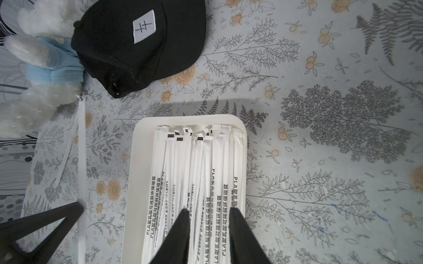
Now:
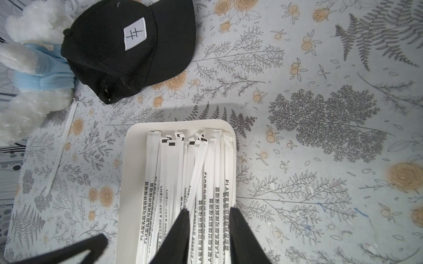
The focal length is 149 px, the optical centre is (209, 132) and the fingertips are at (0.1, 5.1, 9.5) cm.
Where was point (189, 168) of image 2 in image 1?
[197, 164]
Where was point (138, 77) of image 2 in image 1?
[147, 70]
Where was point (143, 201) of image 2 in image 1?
[150, 196]
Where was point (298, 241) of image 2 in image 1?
[310, 243]
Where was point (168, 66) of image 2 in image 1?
[177, 60]
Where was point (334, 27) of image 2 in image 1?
[355, 18]
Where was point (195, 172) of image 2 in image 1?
[203, 169]
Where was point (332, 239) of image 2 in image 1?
[347, 243]
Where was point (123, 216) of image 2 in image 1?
[129, 210]
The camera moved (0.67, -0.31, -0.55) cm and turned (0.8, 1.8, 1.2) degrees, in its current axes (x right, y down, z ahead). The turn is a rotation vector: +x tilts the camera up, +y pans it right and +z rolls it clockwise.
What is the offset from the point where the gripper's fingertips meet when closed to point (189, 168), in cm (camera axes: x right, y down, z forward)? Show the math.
In image 1: (197, 164)
Lens distortion: small
With the camera's turn undone = (197, 164) rotated by (-0.8, -1.8, -1.2) degrees = (193, 167)
Disparity in x = 193 - 189 = 4 px, too small to triangulate
Depth by eye ≈ 23.9 cm
Right of the camera ≈ -3.1 cm
Down from the camera ≈ 5.4 cm
Offset = (right, down, depth) - fingertips = (-3.1, 5.4, 23.9) - (0.1, 5.1, 9.5) = (-3.2, 0.3, 14.4) cm
Between the fingers? no
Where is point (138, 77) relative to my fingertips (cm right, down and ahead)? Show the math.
In image 1: (147, 70)
Lens distortion: small
With the camera's turn undone = (147, 70) rotated by (-0.8, -1.8, -1.2) degrees = (141, 73)
Disparity in y = 73 - 77 = -4 px, too small to triangulate
Depth by eye ≈ 27.4 cm
Right of the camera ≈ -13.0 cm
Down from the camera ≈ -9.5 cm
Offset = (right, down, depth) - fingertips = (-13.0, -9.5, 27.4) - (0.1, 5.1, 9.5) = (-13.1, -14.6, 17.9) cm
Between the fingers? no
